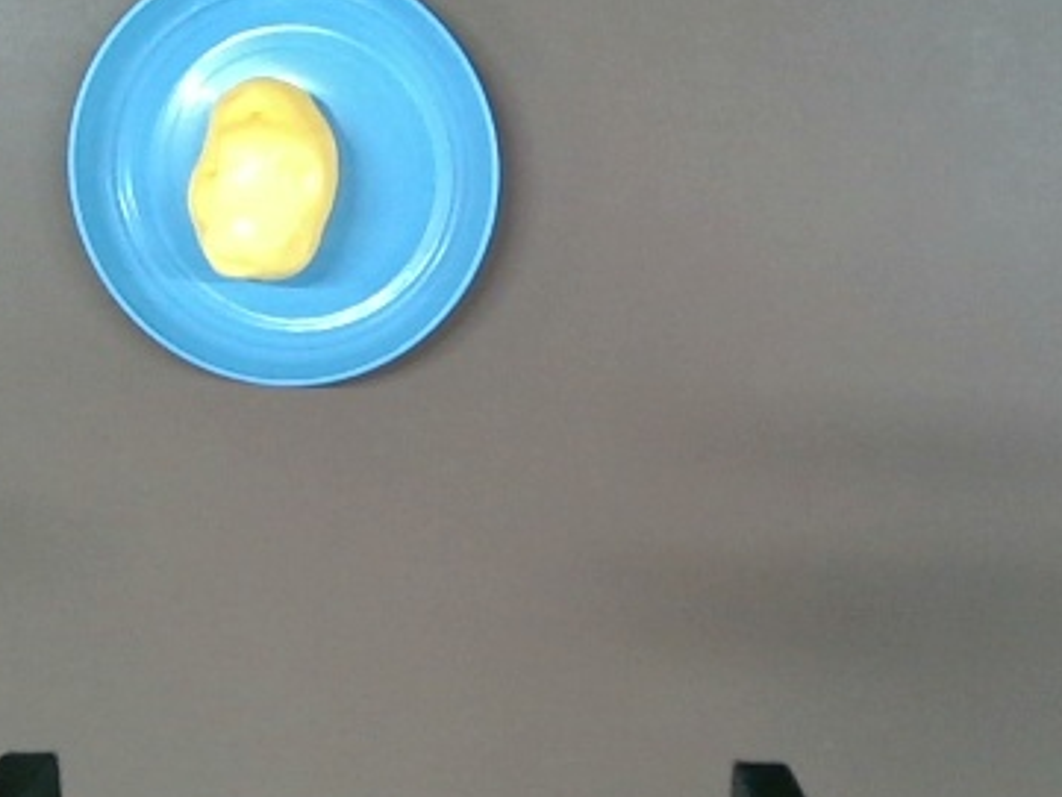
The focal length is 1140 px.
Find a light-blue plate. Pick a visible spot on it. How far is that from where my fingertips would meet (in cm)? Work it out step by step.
Where the fingertips would meet: at (406, 783), depth ≈ 16.4 cm
Light-blue plate: at (319, 24), depth ≈ 52.9 cm
Ahead = object depth − fingertip depth = 52.9 − 16.4 = 36.5 cm
Right of the fingertips ≈ -6.5 cm
Down from the fingertips ≈ -22.0 cm
Total distance = √(ahead² + right² + down²) = √(36.5² + (-6.5)² + (-22.0)²) = 43.1 cm
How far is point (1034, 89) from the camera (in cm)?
53.8
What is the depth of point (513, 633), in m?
0.583
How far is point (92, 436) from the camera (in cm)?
56.9
